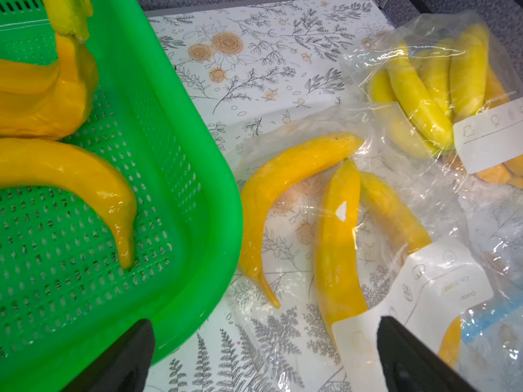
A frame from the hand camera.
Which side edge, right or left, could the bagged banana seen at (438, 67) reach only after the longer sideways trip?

left

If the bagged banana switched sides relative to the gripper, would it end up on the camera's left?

yes

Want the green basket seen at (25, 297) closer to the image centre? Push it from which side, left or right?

left

